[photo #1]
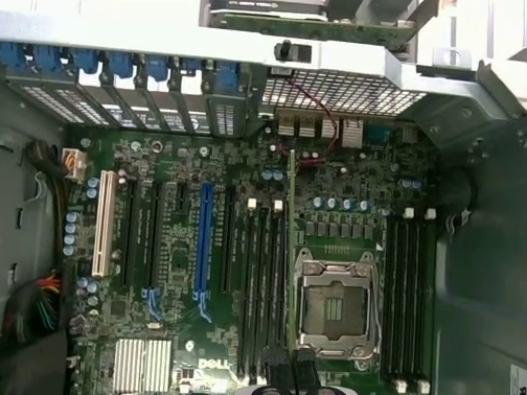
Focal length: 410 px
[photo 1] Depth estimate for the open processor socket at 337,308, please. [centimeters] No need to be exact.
It's roughly 35 cm from the lens.
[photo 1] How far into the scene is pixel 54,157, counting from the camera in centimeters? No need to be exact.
Pixel 54,157 sits about 31 cm away.
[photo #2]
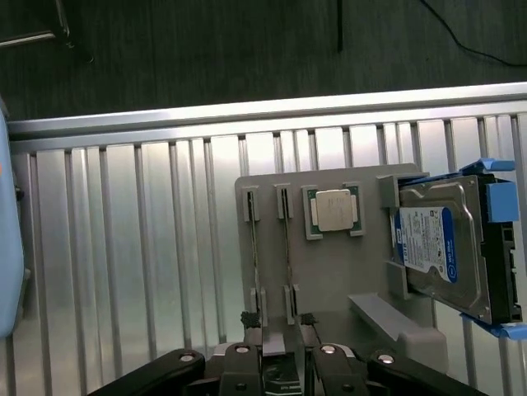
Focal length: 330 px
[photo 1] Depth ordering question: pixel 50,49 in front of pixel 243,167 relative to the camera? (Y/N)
Y
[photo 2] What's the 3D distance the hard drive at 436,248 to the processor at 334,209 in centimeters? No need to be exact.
roughly 11 cm
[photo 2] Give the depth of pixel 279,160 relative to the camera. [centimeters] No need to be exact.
Approximately 37 cm.
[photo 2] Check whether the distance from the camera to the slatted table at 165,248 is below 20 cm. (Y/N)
N
